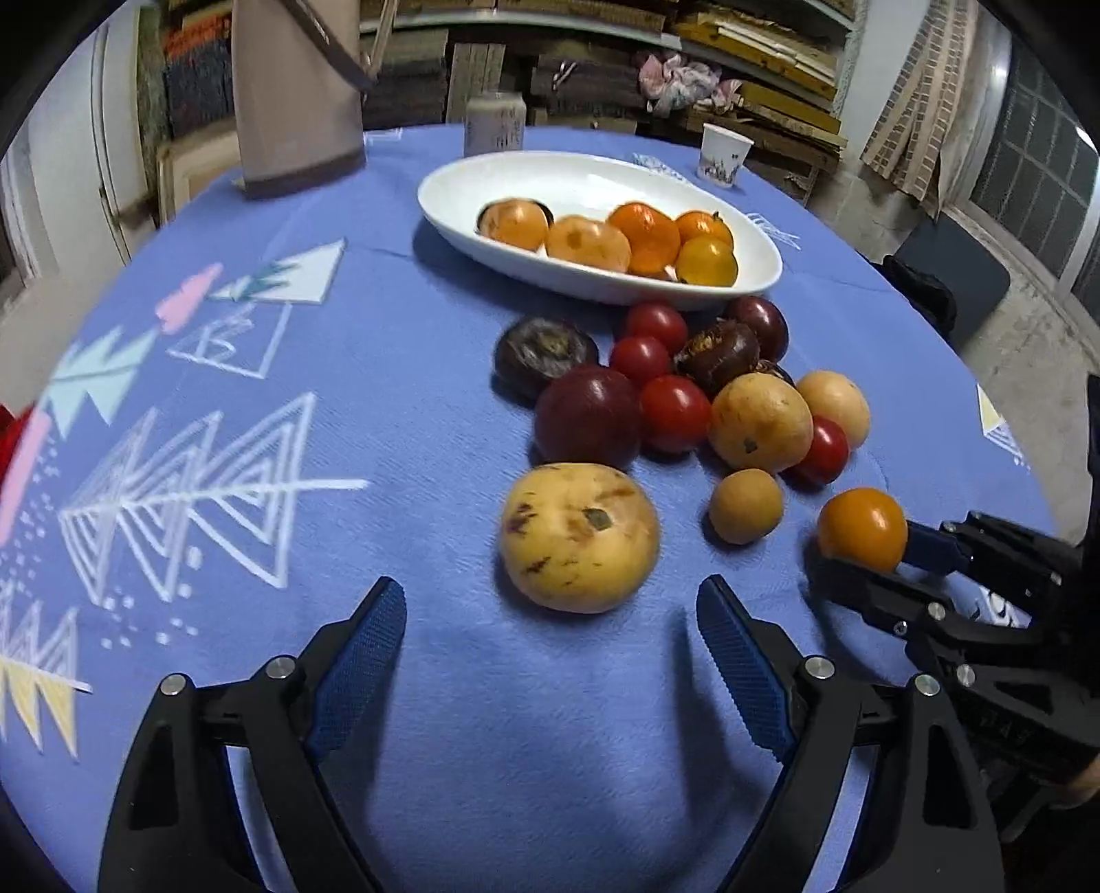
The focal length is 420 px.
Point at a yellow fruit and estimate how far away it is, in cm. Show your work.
Location: (578, 525)
Opposite edges: (499, 538), (659, 538)
Size in pixels = 659 - 499 = 160 px
Real size ~ 4.3 cm
Depth = focal length * real size / size in pixels = 420 * 4.3 / 160 = 11.3 cm
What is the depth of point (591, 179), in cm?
32.5
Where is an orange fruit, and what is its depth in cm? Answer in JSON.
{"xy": [861, 525], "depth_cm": 12.0}
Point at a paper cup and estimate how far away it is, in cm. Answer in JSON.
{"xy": [723, 150], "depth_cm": 40.9}
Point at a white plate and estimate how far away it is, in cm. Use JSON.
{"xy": [567, 181], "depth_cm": 32.0}
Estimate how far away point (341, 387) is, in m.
0.169
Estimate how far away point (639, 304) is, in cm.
19.0
